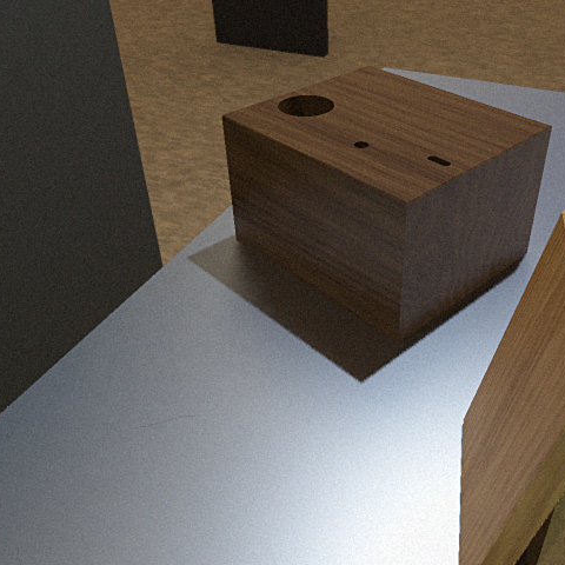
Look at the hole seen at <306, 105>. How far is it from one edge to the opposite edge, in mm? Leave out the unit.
25
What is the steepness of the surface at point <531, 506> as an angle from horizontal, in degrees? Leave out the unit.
90
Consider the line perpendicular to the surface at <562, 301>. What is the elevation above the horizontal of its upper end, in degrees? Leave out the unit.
11
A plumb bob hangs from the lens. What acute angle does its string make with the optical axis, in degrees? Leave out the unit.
53
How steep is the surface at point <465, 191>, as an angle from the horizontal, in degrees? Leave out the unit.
90
